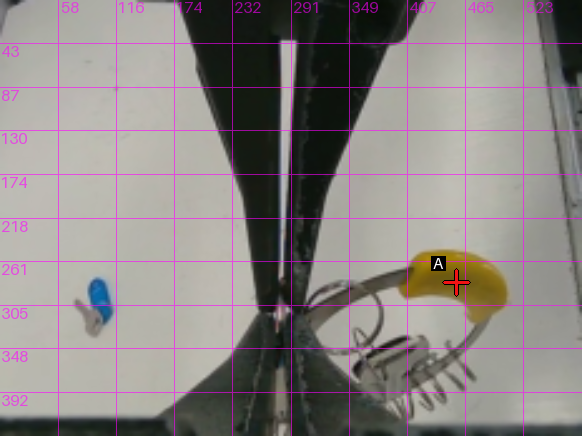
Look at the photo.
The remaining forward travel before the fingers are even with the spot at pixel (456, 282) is 1.0 inches.
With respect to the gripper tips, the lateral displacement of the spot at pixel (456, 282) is 2.1 inches right.
